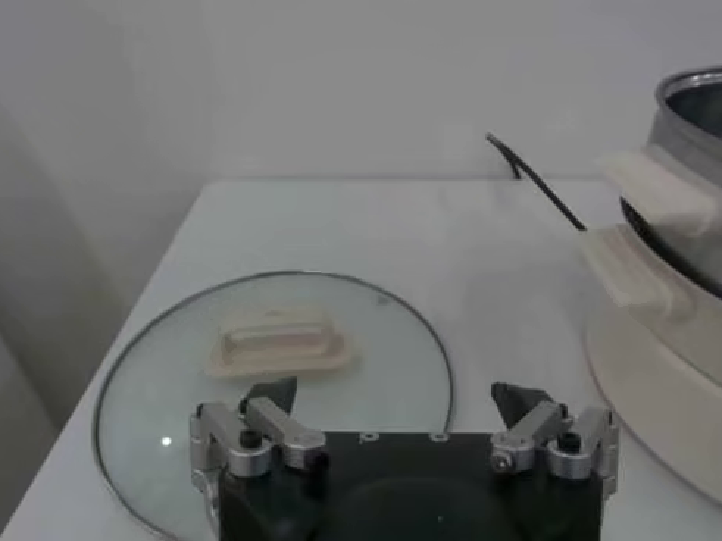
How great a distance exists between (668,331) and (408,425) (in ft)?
0.616

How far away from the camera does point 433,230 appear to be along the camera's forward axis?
584mm

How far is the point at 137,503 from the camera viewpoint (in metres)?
0.315

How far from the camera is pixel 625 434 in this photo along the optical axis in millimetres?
360

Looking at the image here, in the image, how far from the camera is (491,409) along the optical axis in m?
0.381

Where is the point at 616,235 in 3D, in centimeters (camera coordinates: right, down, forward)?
(17.9, -2.4, 33.4)

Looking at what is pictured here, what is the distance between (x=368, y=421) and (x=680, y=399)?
0.694ft

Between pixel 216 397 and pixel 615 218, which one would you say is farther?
pixel 615 218

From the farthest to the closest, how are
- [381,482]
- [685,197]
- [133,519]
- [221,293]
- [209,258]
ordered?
[209,258], [221,293], [133,519], [685,197], [381,482]

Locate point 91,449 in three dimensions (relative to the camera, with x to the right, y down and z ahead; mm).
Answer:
(-196, 130, 352)

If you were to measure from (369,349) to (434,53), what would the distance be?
38.8 cm

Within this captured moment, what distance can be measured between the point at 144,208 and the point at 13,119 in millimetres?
187

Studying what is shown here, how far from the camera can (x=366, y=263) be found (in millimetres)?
532

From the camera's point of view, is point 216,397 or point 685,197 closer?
point 685,197

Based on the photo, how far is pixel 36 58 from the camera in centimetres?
58.5

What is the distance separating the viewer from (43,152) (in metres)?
0.651

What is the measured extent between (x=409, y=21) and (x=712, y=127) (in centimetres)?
35.1

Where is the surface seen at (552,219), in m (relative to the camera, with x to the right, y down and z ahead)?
(0.242, -0.064, 0.607)

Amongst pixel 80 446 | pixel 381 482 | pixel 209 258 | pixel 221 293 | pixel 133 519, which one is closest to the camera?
pixel 381 482

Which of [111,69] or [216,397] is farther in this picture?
[111,69]

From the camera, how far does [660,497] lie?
1.053ft

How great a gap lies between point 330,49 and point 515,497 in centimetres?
57.1

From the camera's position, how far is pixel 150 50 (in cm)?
58.5
